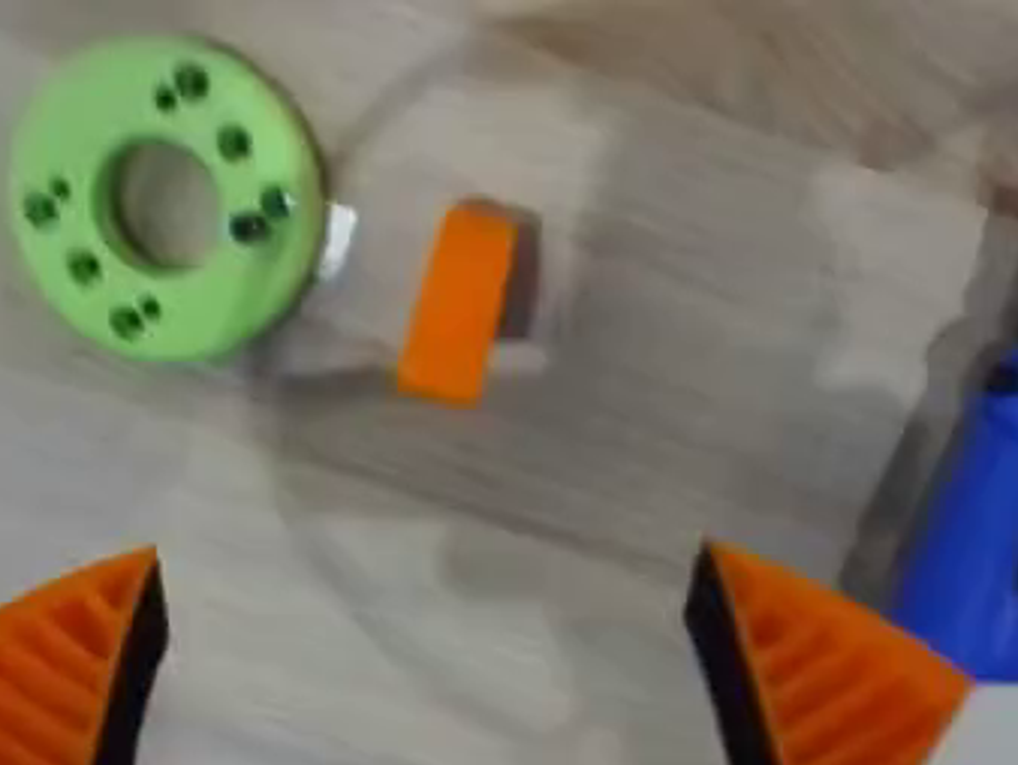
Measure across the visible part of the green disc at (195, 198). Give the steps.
Physical size ≈ 8.9 cm
Endpoints: (10, 198), (323, 198)
Size in the image = 323 - 10 = 313 px
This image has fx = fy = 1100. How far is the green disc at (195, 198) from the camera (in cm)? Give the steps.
Depth = focal length · physical size / size in the image = 1100 · 8.9 / 313 = 31.3 cm
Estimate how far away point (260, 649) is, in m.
0.376
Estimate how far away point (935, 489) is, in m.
0.338
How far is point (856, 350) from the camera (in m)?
0.328
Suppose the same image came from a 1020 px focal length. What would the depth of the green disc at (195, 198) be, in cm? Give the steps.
Depth = focal length · physical size / size in the image = 1020 · 8.9 / 313 = 29.0 cm
